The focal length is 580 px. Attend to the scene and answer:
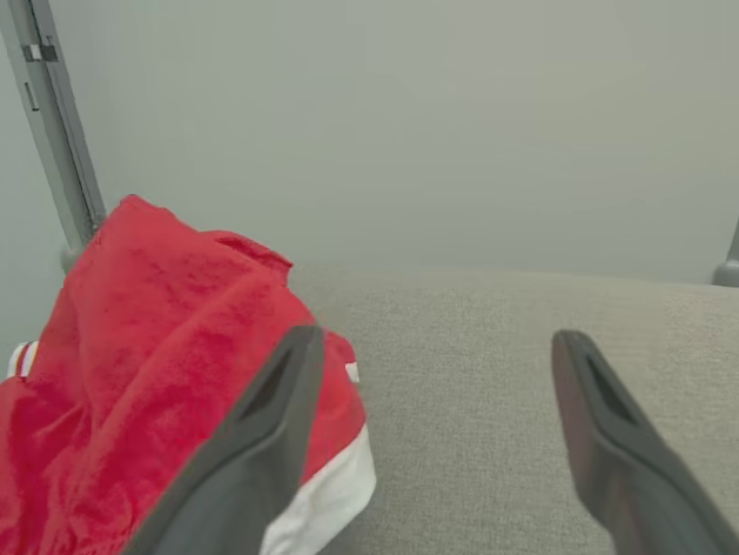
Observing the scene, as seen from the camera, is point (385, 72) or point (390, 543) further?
point (385, 72)

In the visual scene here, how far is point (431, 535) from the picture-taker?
10.00 inches

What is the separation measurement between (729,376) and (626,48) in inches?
19.32

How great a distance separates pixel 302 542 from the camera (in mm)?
196

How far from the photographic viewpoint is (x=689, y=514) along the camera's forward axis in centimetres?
6.4

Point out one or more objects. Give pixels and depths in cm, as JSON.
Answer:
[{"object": "shorts", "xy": [139, 405], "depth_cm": 23.4}]

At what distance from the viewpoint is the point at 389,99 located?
0.771 metres

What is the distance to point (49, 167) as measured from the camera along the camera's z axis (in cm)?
79.1

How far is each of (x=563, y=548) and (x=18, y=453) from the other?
24.4 cm

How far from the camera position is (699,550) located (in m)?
0.060

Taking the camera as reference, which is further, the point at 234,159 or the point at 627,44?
the point at 234,159

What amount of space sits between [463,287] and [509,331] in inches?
2.89

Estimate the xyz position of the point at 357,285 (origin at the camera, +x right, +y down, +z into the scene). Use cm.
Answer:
(-1.0, 0.7, 47.2)

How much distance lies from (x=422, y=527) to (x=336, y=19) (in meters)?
0.656

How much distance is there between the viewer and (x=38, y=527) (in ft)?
0.781

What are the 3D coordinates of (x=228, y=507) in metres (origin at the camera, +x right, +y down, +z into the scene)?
(-0.017, 0.028, 0.070)

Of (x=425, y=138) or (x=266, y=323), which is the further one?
(x=425, y=138)

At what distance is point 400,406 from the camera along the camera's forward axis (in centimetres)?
33.1
